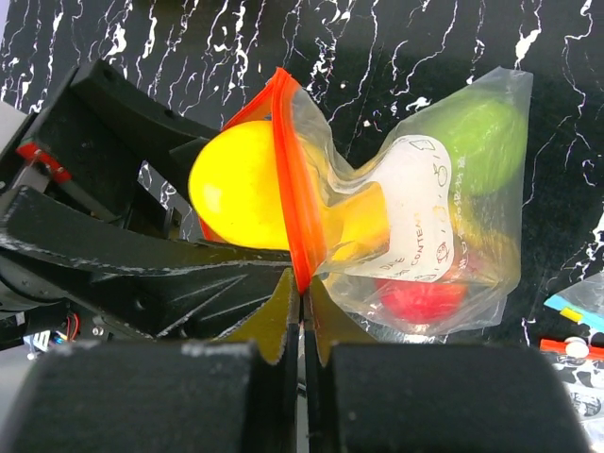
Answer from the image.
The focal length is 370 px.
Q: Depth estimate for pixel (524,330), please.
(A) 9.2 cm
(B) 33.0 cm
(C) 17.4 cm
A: B
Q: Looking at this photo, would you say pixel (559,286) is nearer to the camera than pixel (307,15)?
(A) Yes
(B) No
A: A
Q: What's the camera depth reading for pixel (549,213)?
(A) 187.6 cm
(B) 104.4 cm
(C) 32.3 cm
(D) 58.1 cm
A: C
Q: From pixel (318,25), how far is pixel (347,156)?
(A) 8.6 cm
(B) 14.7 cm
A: B
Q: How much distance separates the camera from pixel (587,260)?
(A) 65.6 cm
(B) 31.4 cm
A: B
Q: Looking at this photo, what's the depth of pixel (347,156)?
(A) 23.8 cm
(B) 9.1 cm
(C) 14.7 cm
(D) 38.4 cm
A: D
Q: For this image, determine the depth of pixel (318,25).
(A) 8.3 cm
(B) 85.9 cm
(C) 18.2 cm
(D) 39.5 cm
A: D
